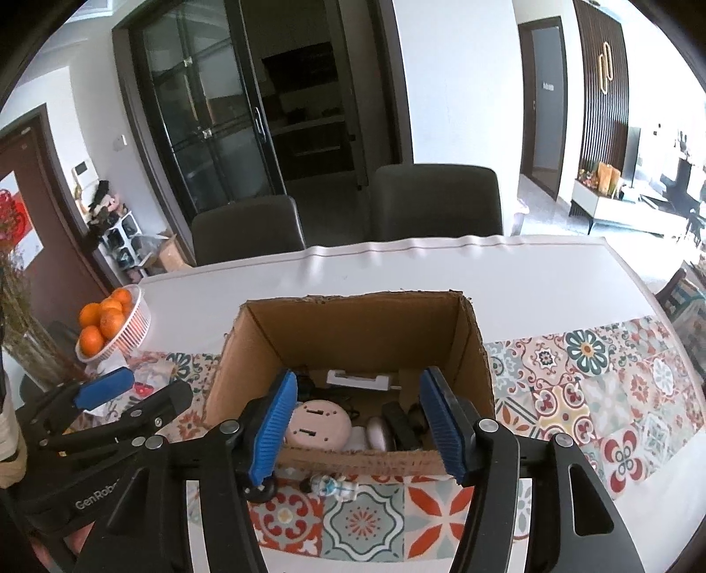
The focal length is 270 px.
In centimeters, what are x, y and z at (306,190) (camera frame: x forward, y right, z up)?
(288.7, -57.4, 129.8)

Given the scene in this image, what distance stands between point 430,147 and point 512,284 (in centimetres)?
100.3

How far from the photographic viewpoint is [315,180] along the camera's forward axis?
3099 millimetres

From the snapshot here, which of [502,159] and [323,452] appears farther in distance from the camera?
[502,159]

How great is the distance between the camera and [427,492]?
24.6cm

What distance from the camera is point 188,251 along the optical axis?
5.351ft

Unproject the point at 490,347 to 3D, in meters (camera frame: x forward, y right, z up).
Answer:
(0.371, 0.199, -0.066)

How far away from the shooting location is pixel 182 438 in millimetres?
323

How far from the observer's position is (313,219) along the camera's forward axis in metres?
2.319

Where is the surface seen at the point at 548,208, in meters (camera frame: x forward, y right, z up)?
(2.114, 1.918, 0.958)

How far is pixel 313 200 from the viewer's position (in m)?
2.630

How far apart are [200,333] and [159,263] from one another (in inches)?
56.81

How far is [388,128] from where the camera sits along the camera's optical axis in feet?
4.130

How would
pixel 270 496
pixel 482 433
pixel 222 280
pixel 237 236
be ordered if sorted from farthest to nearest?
1. pixel 237 236
2. pixel 222 280
3. pixel 270 496
4. pixel 482 433

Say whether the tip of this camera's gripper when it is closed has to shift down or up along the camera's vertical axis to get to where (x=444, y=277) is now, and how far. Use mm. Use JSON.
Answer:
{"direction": "up", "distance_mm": 87}

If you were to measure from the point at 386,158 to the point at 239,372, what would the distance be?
147.0 centimetres

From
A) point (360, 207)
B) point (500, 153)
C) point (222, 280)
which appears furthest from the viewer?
point (360, 207)

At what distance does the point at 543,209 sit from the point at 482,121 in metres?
1.658

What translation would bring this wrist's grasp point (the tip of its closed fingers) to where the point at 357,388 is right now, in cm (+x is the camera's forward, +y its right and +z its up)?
(20.9, -0.1, -7.2)

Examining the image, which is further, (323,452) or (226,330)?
(226,330)

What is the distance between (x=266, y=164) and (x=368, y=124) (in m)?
0.606

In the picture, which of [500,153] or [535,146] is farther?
[535,146]

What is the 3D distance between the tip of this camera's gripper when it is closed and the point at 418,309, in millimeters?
151

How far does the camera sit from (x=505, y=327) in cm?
39.1

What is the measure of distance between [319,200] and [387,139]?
4.654 feet

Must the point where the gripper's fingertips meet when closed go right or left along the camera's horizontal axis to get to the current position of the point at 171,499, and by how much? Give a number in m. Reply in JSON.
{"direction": "left", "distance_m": 0.056}

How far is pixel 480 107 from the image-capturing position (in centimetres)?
95.4
